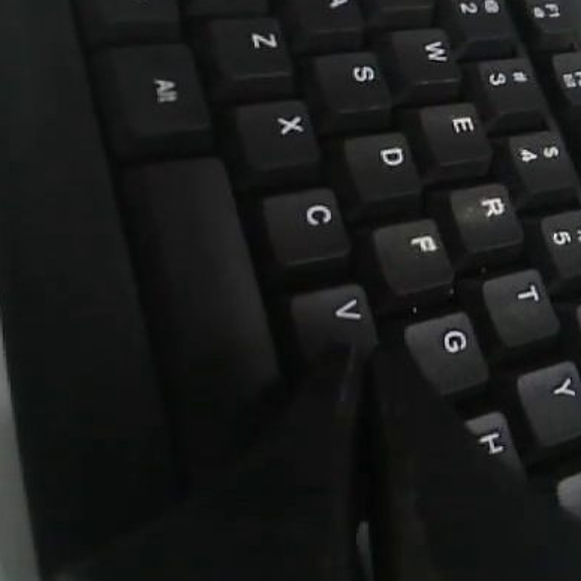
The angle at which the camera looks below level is 65°.
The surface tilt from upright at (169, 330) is 64°.
